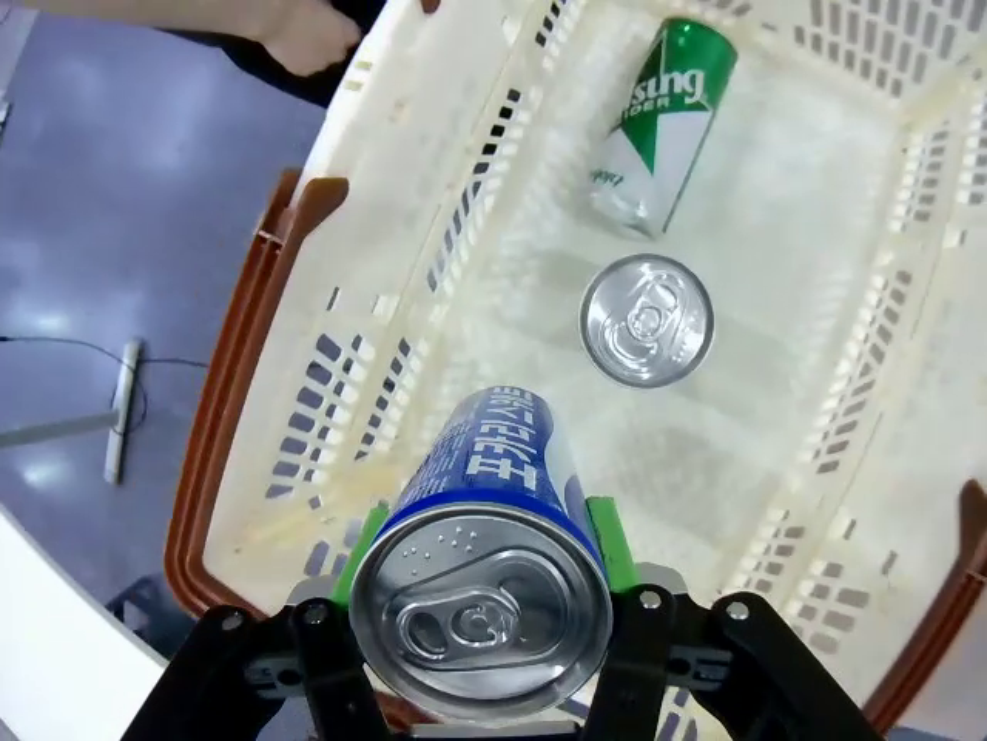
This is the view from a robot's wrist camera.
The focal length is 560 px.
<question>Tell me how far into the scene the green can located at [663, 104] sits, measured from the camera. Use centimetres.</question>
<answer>26.6 cm</answer>
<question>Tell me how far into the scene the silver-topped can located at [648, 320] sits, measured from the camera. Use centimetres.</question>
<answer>20.3 cm</answer>
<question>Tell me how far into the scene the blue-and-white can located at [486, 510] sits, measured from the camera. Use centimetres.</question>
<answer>10.0 cm</answer>
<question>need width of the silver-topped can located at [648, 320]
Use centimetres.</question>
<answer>5.1 cm</answer>
